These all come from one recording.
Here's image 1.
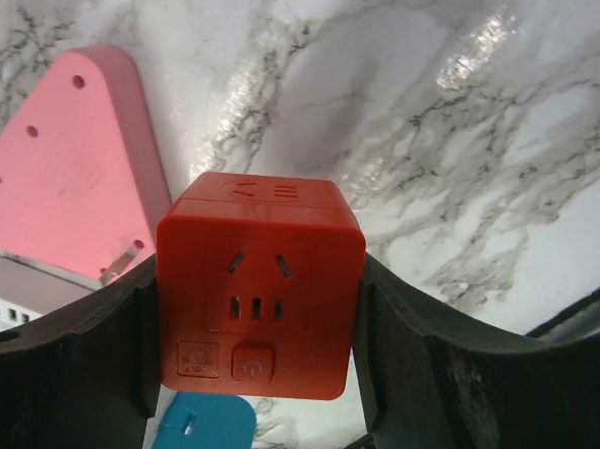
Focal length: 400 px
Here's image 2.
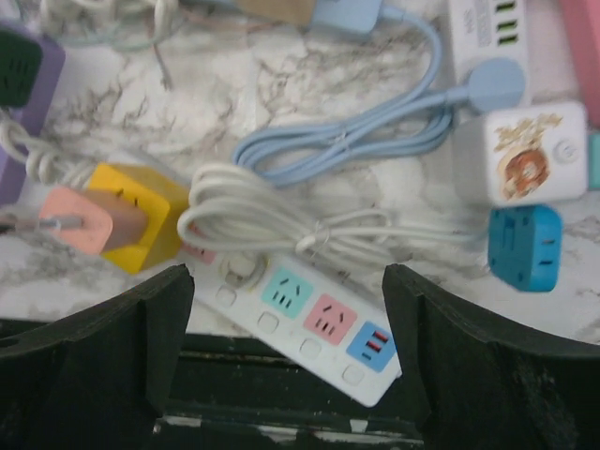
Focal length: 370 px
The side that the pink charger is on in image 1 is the left.
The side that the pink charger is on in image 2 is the right.
